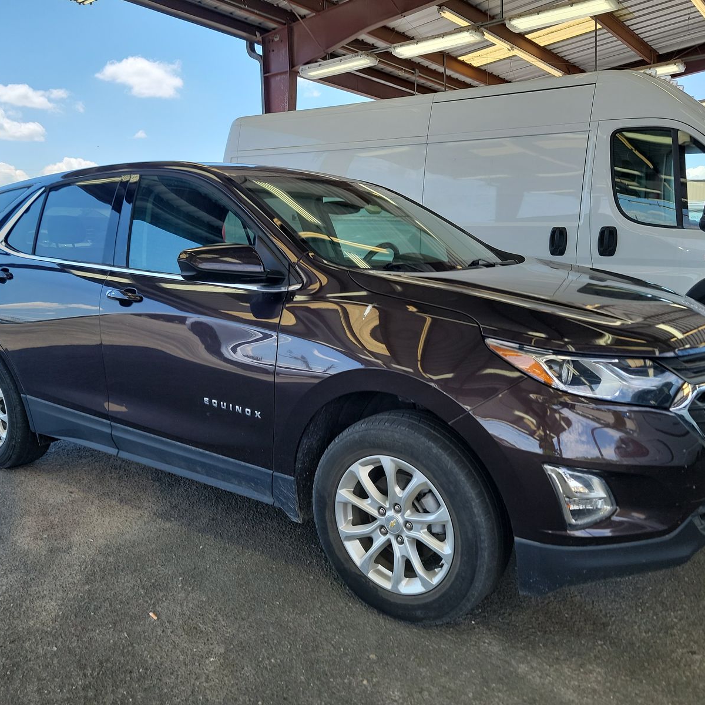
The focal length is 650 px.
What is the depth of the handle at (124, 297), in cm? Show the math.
Edges: (105, 296), (143, 297)
Actual span ≈ 16.1 cm
Apparent span = √((143 − 105)² + (297 − 296)²) = 38 px
Depth = focal length × actual span ÷ apparent span = 650 × 16.1 ÷ 38 = 275.4 cm
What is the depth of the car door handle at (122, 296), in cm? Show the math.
Edges: (105, 296), (143, 297)
Actual span ≈ 16.0 cm
Apparent span = √((143 − 105)² + (297 − 296)²) = 38 px
Depth = focal length × actual span ÷ apparent span = 650 × 16.0 ÷ 38 = 273.7 cm
